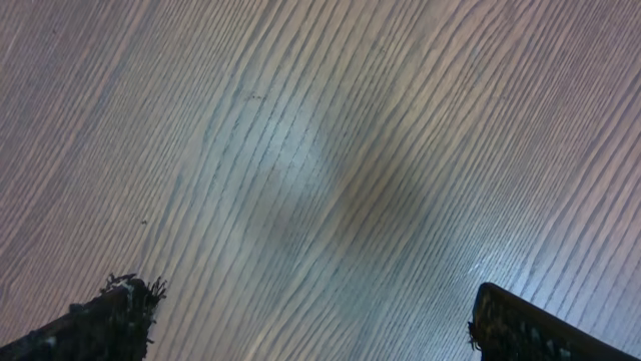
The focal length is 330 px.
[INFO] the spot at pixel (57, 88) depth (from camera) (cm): 27
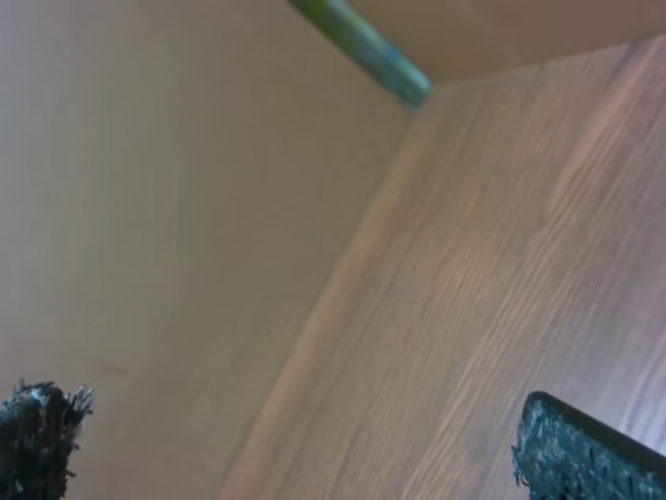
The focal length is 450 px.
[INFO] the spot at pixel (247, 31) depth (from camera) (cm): 72
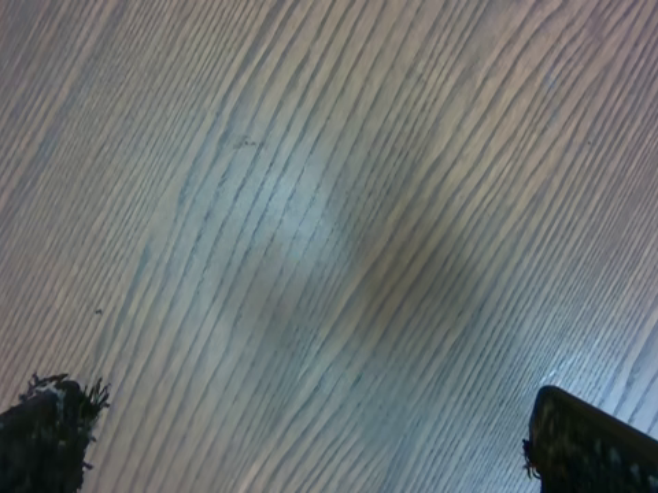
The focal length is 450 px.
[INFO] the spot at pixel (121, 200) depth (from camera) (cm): 27
